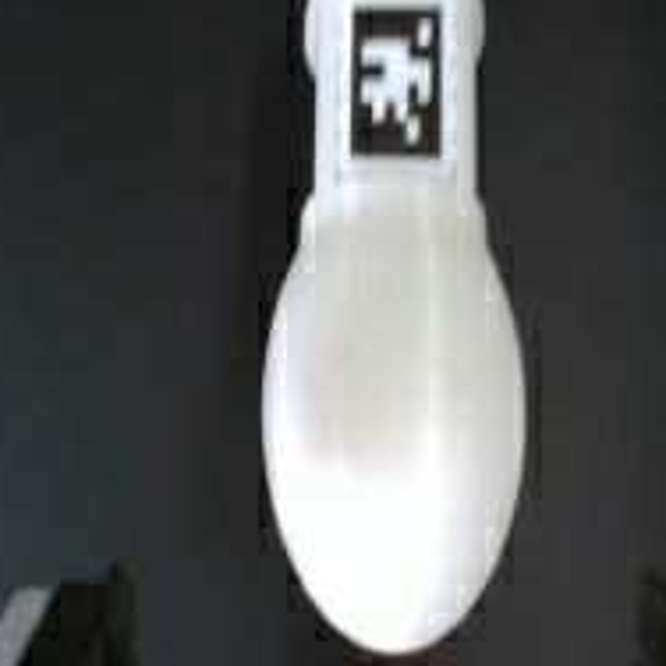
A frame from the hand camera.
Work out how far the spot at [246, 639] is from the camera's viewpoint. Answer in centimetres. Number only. 16.0
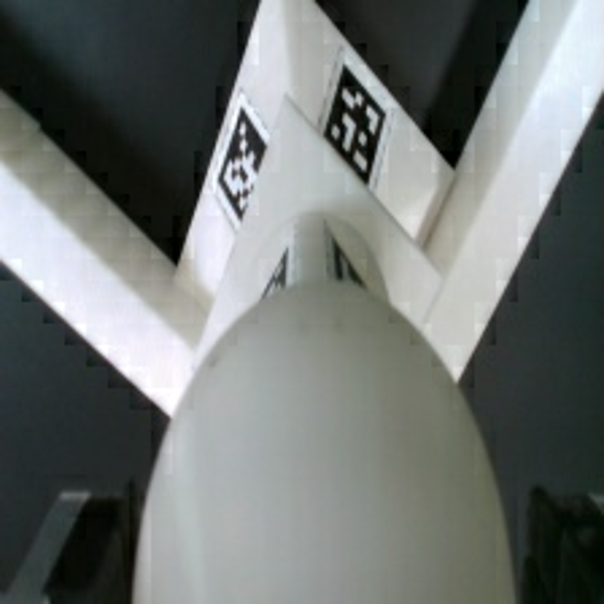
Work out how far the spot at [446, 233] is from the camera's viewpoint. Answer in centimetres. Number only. 16.8
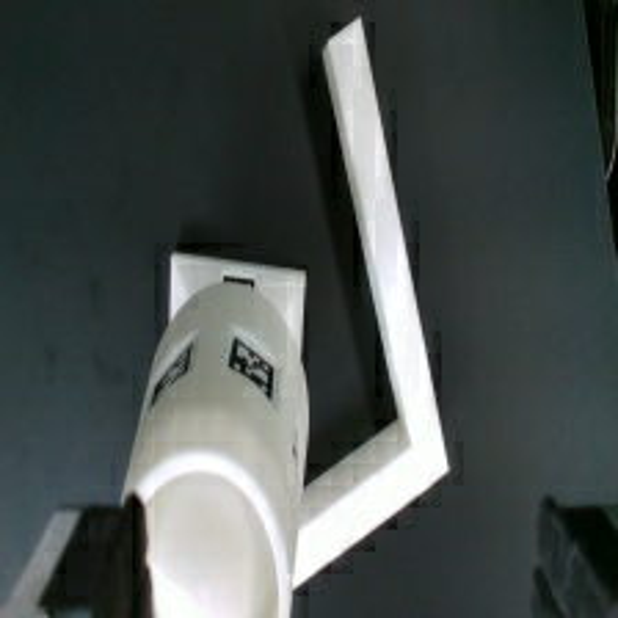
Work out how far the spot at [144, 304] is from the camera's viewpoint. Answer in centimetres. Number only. 28.4
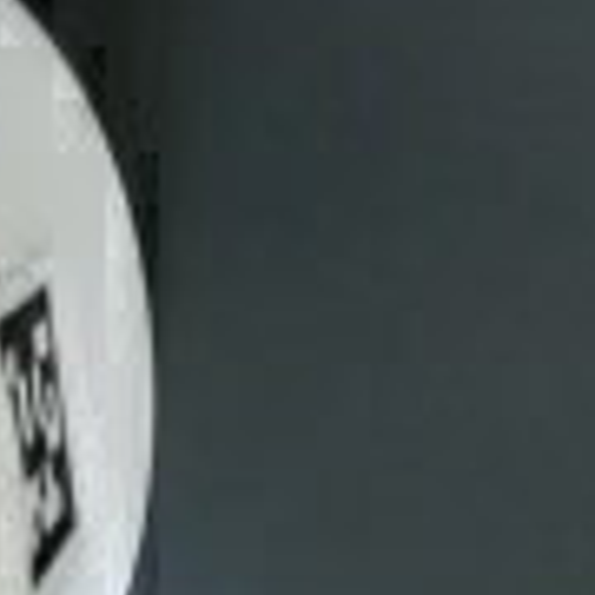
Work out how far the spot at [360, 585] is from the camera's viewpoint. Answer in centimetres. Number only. 19.1
